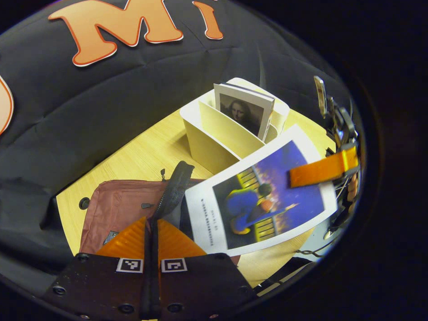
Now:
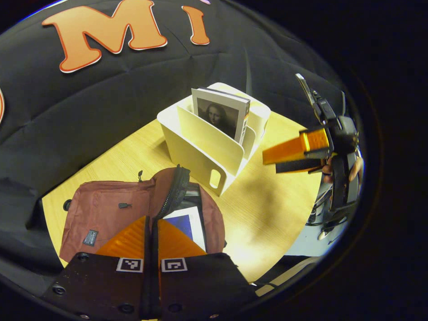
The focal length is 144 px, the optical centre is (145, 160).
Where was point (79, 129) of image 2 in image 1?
[95, 126]
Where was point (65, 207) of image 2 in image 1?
[81, 206]
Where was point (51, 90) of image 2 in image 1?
[64, 84]
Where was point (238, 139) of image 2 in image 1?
[261, 137]
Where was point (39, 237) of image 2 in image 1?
[53, 236]
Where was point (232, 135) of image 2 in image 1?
[256, 132]
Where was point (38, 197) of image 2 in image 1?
[52, 196]
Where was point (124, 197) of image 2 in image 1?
[147, 197]
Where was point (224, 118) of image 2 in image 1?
[248, 115]
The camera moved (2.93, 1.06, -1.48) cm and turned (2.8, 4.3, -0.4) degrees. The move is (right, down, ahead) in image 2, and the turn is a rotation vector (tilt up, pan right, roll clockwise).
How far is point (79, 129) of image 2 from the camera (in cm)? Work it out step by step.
Same point in image 1: (95, 126)
Lens distortion: too large to triangulate
Depth ≈ 42.9 cm
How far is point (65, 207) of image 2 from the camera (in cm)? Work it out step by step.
Same point in image 1: (81, 206)
Lens distortion: too large to triangulate
Depth ≈ 45.0 cm
